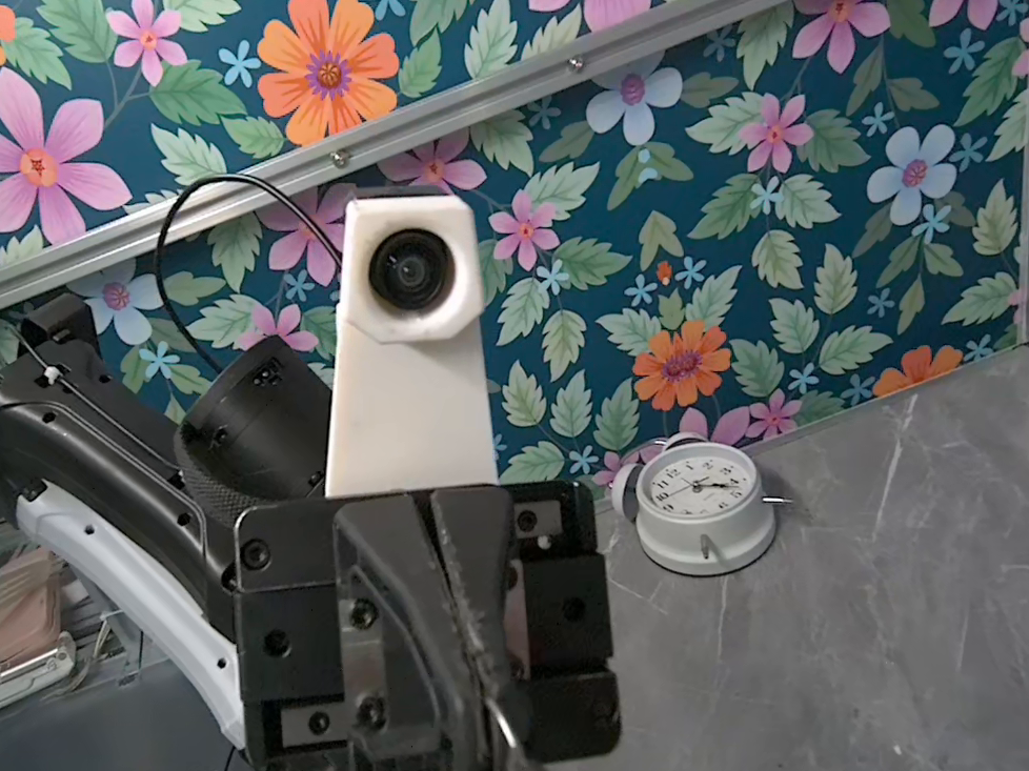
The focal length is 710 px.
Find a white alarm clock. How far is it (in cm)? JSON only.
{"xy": [704, 501], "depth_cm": 60.5}
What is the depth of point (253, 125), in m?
0.61
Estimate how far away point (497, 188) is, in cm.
66.0
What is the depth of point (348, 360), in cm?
19.7
